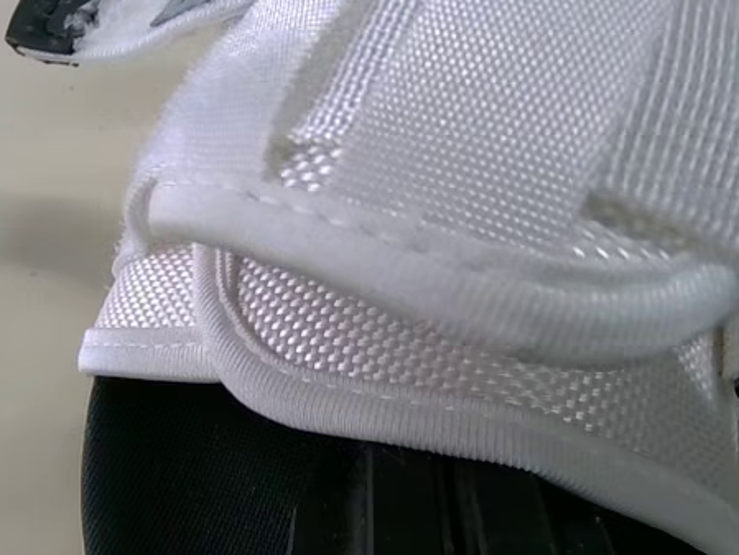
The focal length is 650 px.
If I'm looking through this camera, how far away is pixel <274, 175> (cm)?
6.6 cm

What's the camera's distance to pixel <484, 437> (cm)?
6.5 cm

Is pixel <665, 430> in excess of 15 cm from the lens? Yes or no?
No

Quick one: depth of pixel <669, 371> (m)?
0.074 m

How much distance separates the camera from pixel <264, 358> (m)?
0.071 m

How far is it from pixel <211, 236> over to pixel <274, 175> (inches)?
0.4 in

